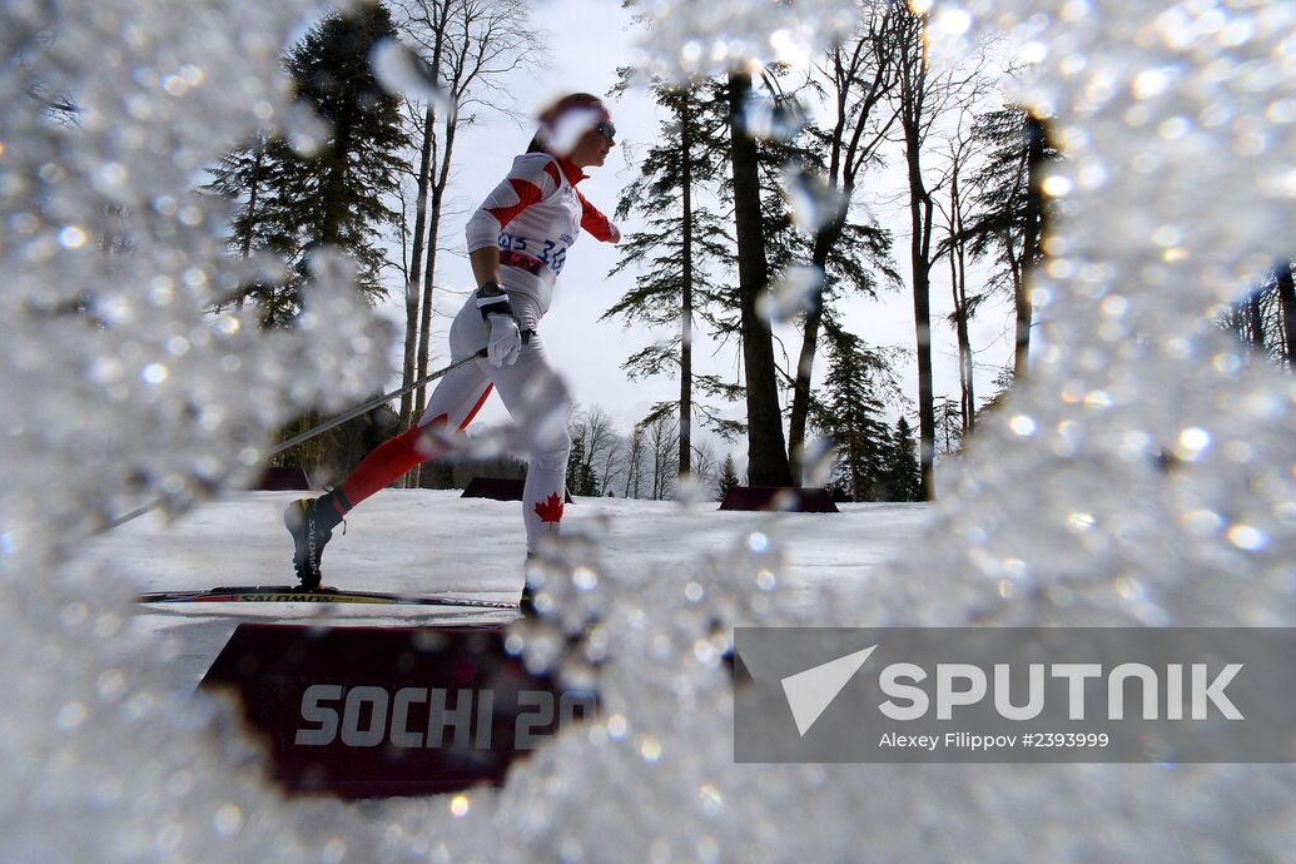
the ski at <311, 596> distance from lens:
11 feet
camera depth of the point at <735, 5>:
5 feet
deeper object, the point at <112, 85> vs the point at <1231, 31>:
the point at <112, 85>
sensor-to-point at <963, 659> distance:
4 feet
